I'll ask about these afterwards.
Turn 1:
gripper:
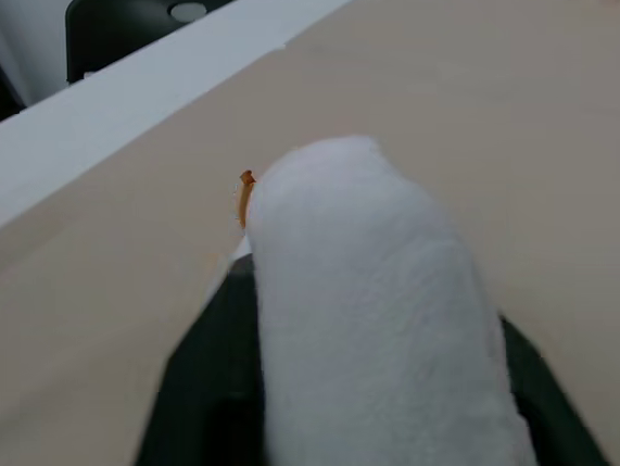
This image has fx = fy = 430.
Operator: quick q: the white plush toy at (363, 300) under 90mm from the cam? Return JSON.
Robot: {"value": true}
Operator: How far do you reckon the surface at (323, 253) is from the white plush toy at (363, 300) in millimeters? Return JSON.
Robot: {"value_mm": 9}
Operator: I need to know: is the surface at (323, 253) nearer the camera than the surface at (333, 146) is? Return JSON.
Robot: {"value": true}
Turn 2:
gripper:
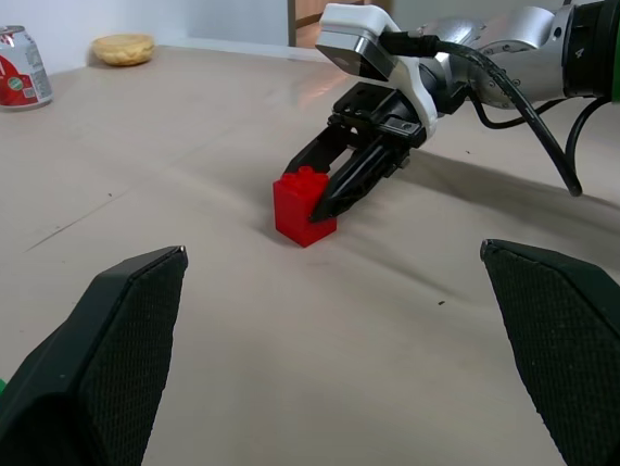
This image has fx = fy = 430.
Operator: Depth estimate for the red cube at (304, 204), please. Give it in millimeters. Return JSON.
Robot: {"value_mm": 271}
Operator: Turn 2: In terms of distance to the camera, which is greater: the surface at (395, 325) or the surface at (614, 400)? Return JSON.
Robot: {"value": "surface at (395, 325)"}
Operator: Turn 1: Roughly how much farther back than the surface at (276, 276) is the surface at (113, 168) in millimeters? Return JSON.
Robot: {"value_mm": 193}
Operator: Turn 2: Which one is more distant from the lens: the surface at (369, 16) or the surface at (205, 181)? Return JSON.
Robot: {"value": "surface at (205, 181)"}
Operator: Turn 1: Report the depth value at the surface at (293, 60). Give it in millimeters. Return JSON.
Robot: {"value_mm": 343}
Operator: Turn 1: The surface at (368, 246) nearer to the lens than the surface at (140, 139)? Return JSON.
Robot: {"value": true}
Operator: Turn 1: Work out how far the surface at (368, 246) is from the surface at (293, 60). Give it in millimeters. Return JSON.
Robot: {"value_mm": 316}
